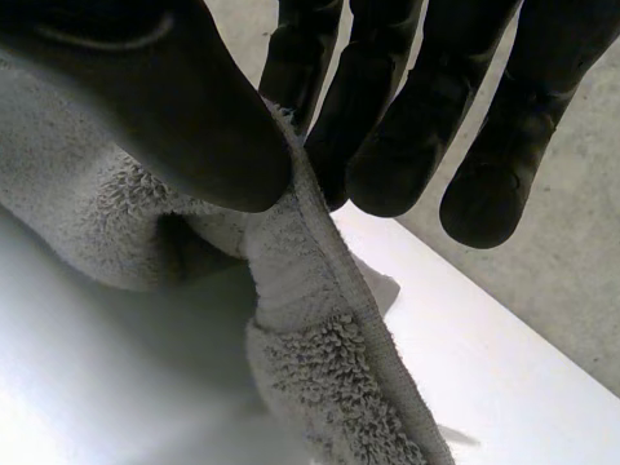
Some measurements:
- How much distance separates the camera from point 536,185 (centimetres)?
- Around 58.2 cm.
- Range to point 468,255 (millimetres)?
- It's about 633 mm away.
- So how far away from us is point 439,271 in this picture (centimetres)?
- It's about 61.0 cm away.
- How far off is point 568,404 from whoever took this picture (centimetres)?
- Approximately 49.3 cm.
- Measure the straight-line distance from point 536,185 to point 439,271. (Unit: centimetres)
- 14.9 cm or so.
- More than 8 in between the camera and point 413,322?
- Yep.
